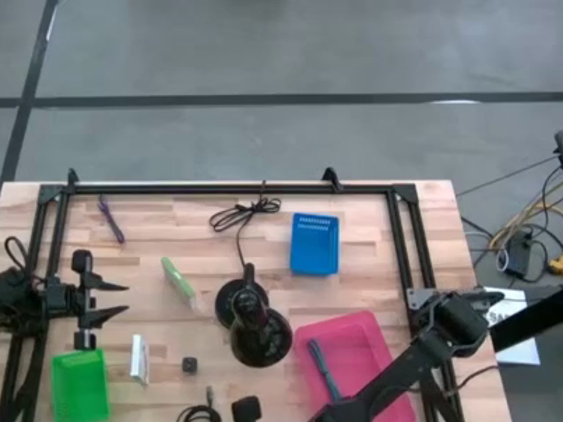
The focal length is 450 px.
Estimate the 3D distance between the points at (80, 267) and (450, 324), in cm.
62.6
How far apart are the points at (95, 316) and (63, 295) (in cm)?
7.5
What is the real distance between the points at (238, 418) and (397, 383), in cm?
26.3
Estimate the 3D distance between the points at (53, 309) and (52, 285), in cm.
4.1
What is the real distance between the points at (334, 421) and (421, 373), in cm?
14.1
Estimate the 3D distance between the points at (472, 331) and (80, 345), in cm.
63.5
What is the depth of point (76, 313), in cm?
81.3
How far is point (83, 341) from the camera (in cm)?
78.9
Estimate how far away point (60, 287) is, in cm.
76.6
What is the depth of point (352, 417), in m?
0.648
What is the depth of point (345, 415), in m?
0.651
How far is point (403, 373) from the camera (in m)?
0.635
